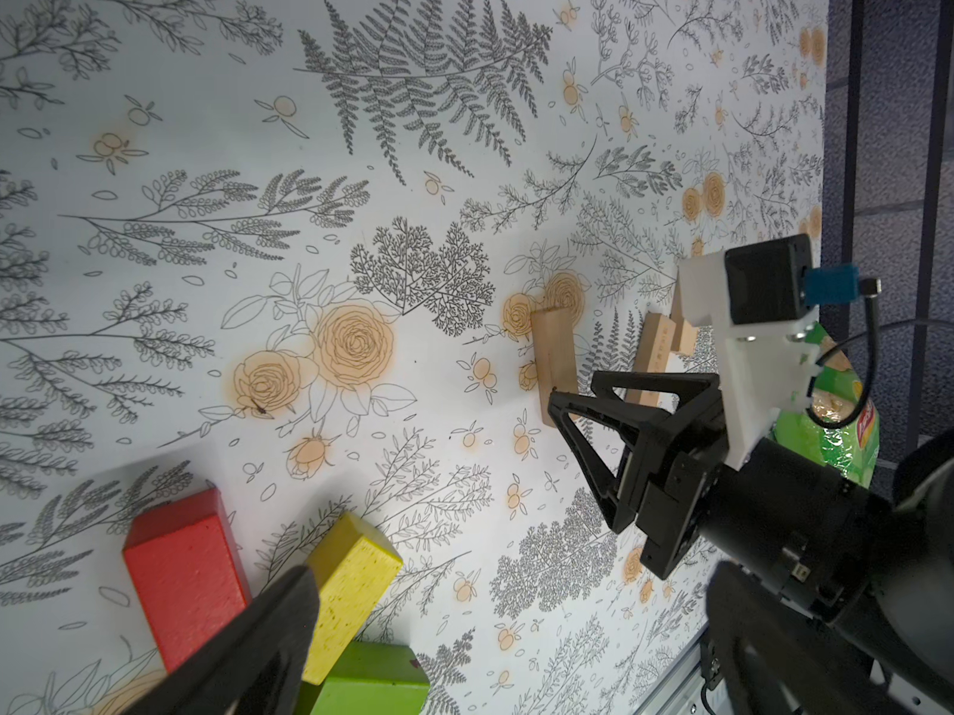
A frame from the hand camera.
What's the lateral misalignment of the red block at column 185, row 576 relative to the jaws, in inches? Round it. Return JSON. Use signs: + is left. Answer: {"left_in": 5}
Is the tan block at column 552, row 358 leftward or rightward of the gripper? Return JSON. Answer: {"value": "right"}
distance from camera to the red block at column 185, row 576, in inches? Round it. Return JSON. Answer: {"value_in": 6}
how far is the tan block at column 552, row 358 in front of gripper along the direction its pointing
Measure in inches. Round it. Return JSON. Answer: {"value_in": 7}
